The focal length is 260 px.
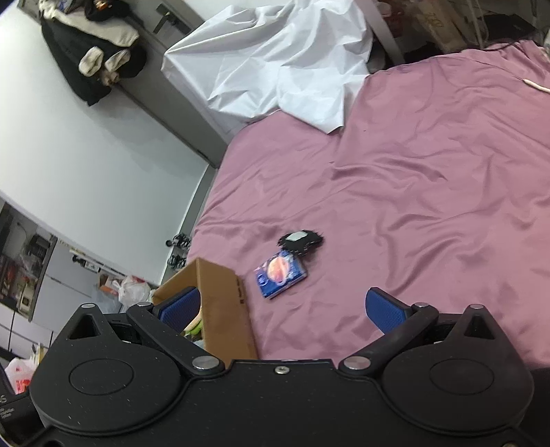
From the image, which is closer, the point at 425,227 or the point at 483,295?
the point at 483,295

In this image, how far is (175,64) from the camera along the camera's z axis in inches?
25.39

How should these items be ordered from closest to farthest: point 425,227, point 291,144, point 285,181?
point 425,227
point 285,181
point 291,144

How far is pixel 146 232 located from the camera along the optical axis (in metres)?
1.378

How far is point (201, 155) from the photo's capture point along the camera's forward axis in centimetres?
172.4

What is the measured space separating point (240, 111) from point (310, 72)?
22.3 cm

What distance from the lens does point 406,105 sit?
1.196ft

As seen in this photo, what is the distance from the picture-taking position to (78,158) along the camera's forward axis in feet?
3.477

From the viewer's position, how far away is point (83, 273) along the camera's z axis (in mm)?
1875

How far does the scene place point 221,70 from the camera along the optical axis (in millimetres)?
688

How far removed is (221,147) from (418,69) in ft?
4.569

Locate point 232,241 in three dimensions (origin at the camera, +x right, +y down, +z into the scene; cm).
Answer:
(-8.1, 3.5, 48.7)

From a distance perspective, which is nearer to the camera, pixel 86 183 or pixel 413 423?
pixel 413 423

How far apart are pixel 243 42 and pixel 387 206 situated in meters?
0.712

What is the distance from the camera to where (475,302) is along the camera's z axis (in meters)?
0.183

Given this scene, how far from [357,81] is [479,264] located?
0.427 m

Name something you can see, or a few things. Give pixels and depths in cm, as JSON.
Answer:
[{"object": "blue packet", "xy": [280, 274], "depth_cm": 35.6}, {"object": "bed", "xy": [430, 192], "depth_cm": 27.6}]

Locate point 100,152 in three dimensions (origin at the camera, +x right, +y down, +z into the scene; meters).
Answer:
(-0.980, -0.401, 1.166)
